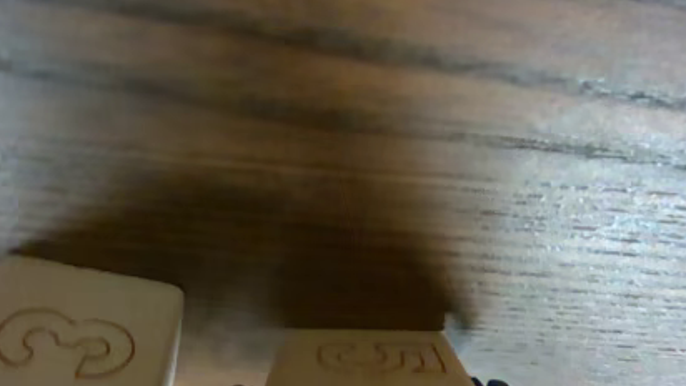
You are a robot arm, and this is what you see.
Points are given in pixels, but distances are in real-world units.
### What is the distance between the point at (64, 62) and the point at (197, 64), measured point to point?
0.016 m

### Need depth of the point at (45, 333) from the camera.
0.076 m

### Compute the depth of the point at (7, 22) in camera coordinates.
0.061 m

### Work out how far the point at (197, 64) is from the camera's viewpoint.
0.064 m

